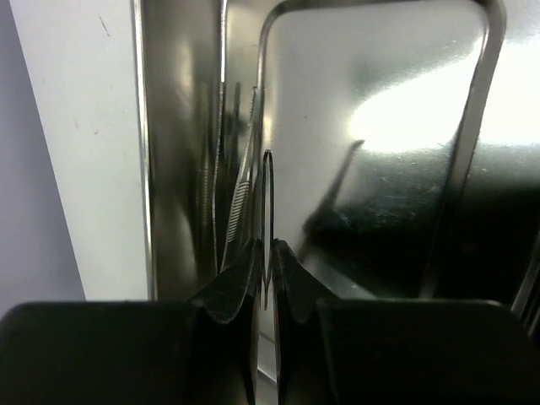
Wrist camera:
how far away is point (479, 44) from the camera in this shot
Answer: 3.9 inches
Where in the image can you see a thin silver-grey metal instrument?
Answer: (268, 202)
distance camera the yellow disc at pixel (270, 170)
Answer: Not in frame
